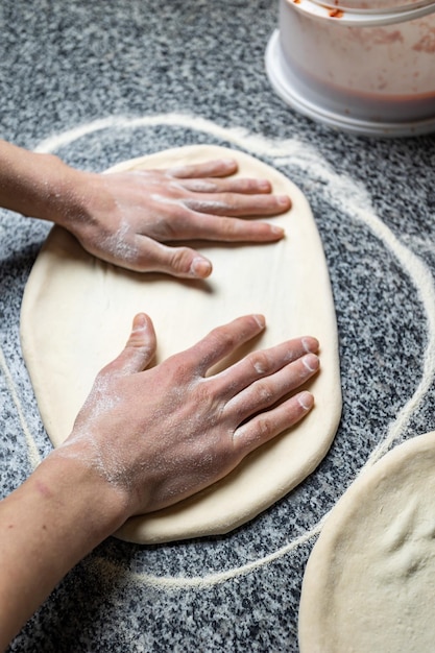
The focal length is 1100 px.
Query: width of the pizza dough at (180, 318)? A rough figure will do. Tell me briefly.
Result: The pizza dough at (180, 318) is roughly 25 cm across.
